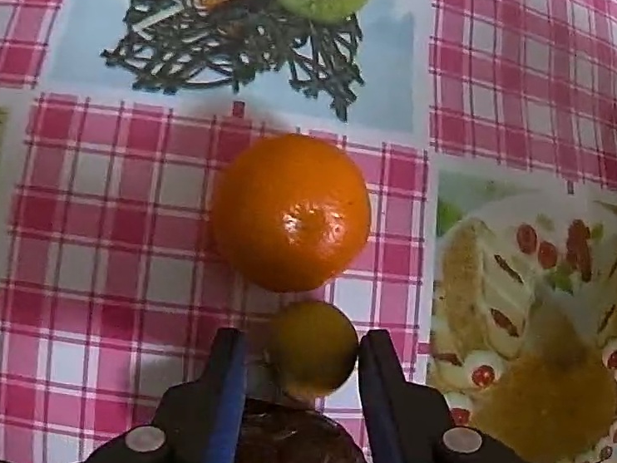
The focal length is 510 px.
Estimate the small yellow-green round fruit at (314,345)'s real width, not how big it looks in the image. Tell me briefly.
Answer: The small yellow-green round fruit at (314,345): about 2.2cm.
